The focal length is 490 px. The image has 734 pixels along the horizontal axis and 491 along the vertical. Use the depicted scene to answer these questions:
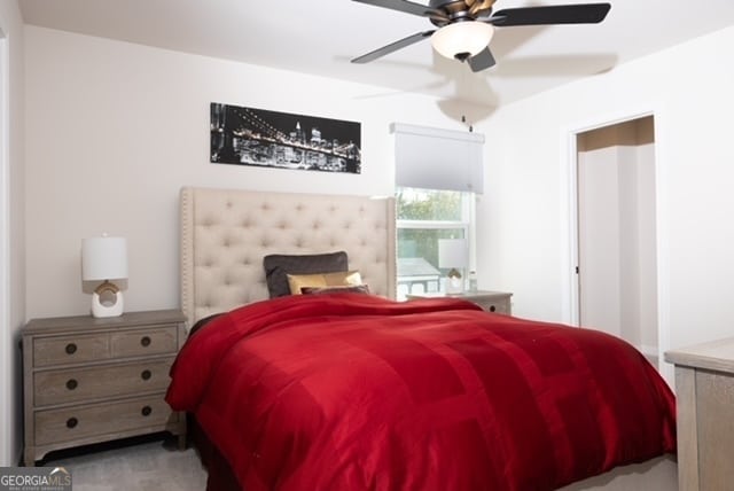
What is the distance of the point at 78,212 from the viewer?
9.83ft

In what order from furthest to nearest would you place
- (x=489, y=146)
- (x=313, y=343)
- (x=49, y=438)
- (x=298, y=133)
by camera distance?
(x=489, y=146) → (x=298, y=133) → (x=49, y=438) → (x=313, y=343)

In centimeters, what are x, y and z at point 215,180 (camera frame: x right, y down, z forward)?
(-107, -45, 342)

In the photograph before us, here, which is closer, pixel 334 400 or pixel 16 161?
pixel 334 400

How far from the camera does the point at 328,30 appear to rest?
3014 mm

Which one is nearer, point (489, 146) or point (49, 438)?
point (49, 438)

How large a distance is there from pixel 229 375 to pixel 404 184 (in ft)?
8.38

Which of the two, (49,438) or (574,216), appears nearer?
(49,438)

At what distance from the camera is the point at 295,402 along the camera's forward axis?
1.52 meters

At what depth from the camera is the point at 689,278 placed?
10.8ft

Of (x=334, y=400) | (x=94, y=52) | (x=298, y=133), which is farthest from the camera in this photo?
(x=298, y=133)

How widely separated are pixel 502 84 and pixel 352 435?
3.49 m

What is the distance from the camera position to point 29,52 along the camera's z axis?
2.90 m

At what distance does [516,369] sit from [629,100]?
113 inches

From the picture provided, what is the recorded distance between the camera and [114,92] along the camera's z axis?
3113mm

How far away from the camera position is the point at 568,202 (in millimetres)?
4133

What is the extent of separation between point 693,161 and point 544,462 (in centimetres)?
268

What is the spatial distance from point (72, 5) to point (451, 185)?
3.06 metres

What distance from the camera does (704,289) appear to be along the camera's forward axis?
320 centimetres

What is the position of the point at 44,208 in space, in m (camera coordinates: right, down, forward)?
(-1.93, -0.22, 2.92)

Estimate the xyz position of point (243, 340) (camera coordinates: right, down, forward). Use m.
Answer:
(-0.55, 0.42, 2.16)

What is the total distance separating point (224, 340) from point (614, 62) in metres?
3.39

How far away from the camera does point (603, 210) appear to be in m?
5.04
